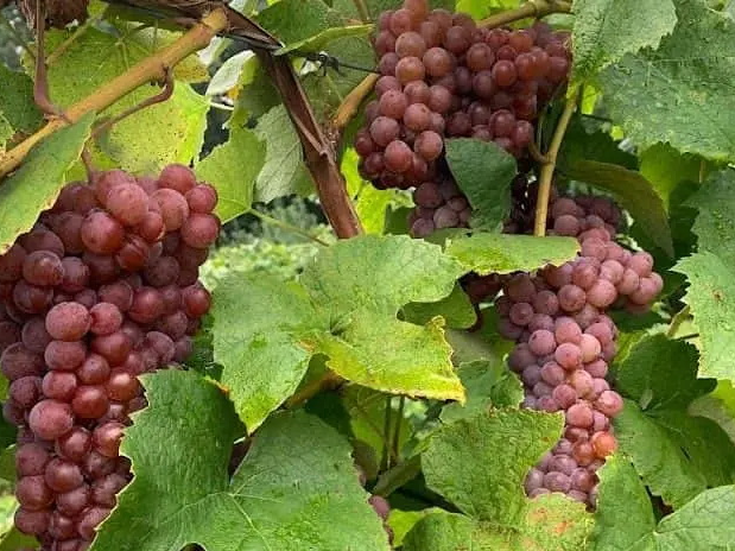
Can you estimate how far the brown vine stem near (551, 166) is from the bunch of red grape near (575, 340)? In cm, please.
I get 12.3 cm.

Can you estimate how far the grape leaf near (336, 324) is from the surface at (680, 58)? In cm, please.
I get 27.2 cm.

Can you estimate how far the surface at (606, 8) is from the surface at (587, 249)? In cm, please.
I get 14.9 cm.

Need depth of the brown vine stem near (551, 166) from the camera. In cm, please.
Approximately 98.2 cm.

Camera-to-grape leaf near (336, 324) range? In cm, please.
Around 85.8 cm.

